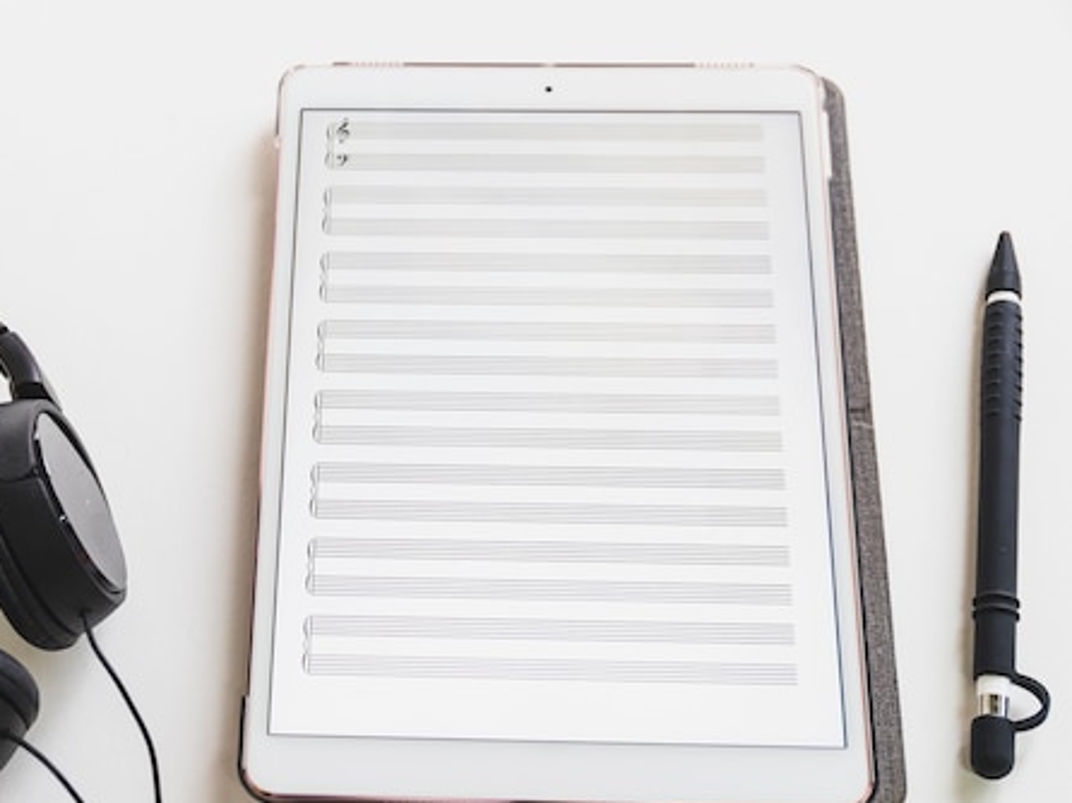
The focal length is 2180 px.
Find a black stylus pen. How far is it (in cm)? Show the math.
Position in the image: (998, 527)
Opposite edges: (998, 777), (1003, 234)
Size in the image = sqrt((1003 - 998)^2 + (777 - 234)^2) = 543 px
Physical size: about 16.2 cm
Distance = focal length * physical size / size in the image = 2180 * 16.2 / 543 = 65.0 cm
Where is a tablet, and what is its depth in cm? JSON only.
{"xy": [566, 448], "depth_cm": 65.6}
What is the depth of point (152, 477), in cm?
67.6
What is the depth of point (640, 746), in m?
0.62
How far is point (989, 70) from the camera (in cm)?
72.8
